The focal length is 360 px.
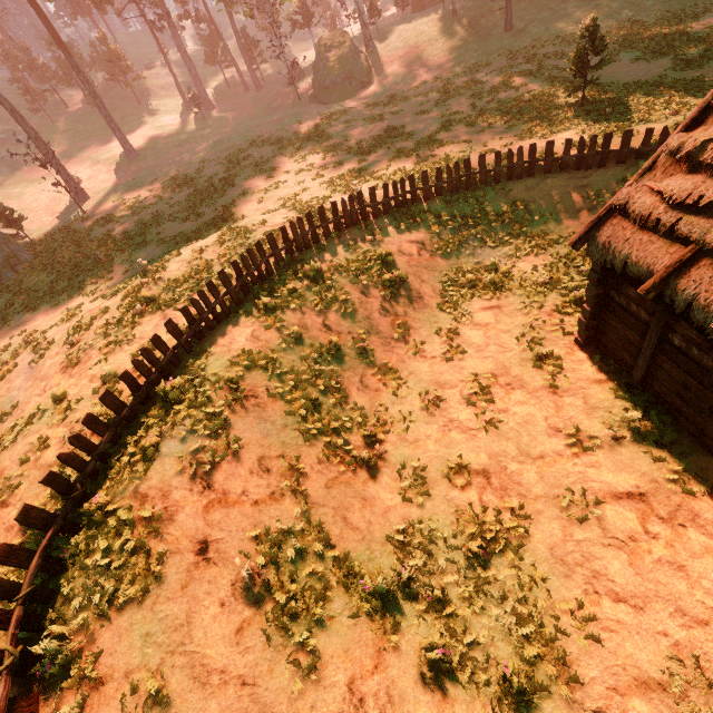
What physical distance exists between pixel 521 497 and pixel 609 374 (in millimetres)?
4156

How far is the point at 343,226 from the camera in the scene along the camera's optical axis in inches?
599

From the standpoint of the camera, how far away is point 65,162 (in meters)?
45.6

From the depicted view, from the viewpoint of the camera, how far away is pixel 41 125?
53.4 m

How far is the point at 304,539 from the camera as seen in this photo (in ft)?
23.8

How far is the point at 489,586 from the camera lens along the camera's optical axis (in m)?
6.93

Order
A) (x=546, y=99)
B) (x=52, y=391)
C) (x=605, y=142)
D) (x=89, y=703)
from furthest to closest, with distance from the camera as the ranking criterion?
(x=546, y=99)
(x=605, y=142)
(x=52, y=391)
(x=89, y=703)

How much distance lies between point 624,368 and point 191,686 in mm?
10970

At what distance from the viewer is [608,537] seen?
22.7ft

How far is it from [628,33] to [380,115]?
17161mm

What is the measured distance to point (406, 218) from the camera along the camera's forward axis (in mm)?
15242

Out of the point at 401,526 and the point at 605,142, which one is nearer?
the point at 401,526

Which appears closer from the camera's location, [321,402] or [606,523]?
[606,523]

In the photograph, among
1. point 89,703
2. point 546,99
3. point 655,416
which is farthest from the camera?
point 546,99

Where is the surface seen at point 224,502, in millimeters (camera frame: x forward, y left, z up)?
(7176, 2657, -2949)

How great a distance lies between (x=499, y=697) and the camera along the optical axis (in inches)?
230

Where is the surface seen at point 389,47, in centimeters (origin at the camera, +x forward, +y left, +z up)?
(3731, -344, 3236)

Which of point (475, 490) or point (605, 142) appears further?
point (605, 142)

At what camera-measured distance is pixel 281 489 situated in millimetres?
7840

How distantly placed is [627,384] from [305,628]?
353 inches

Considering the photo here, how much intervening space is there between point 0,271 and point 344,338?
1053 inches

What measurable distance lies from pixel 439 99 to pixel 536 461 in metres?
28.5

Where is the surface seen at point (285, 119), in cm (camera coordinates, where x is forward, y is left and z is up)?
(3512, 697, 2333)
